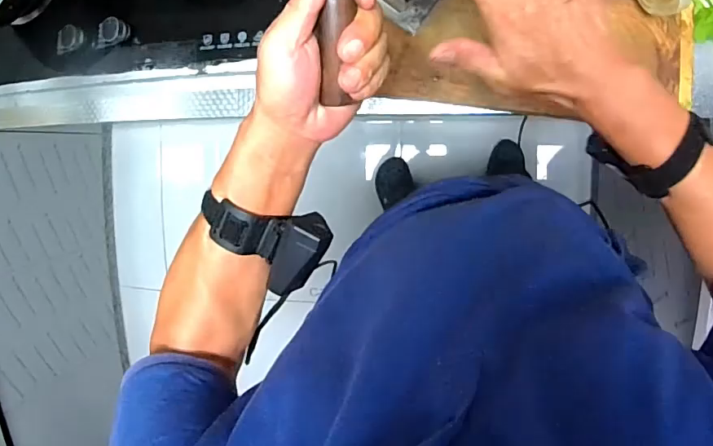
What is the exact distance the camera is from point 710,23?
56.4cm

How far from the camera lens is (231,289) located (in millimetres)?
390

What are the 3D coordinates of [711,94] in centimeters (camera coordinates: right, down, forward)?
(55.3, -18.2, 61.7)

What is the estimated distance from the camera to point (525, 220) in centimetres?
39.6

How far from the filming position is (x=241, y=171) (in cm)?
36.1

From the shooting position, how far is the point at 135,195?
163.5cm

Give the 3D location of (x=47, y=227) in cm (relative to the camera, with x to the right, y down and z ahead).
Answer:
(-87.7, 3.9, 123.0)

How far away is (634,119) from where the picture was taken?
1.028 ft

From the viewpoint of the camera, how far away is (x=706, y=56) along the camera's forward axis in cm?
60.8

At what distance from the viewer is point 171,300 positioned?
0.389 meters

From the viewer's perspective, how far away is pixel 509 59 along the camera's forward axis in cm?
32.4
